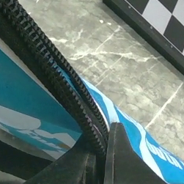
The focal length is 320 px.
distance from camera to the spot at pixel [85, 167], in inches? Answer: It's about 3.6in away.
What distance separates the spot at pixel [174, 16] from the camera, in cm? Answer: 38.6cm from the camera.
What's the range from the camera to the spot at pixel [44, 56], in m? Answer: Around 0.091m.
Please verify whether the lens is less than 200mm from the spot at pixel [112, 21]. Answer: No
